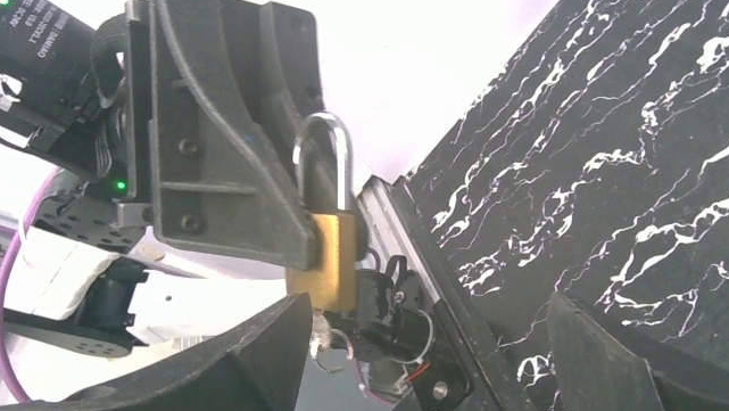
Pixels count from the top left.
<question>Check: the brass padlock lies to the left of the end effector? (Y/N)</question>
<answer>Y</answer>
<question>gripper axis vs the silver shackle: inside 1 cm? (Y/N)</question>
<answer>N</answer>
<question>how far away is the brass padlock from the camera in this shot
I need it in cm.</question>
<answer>15.6 cm</answer>
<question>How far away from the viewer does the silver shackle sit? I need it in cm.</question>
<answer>16.6 cm</answer>
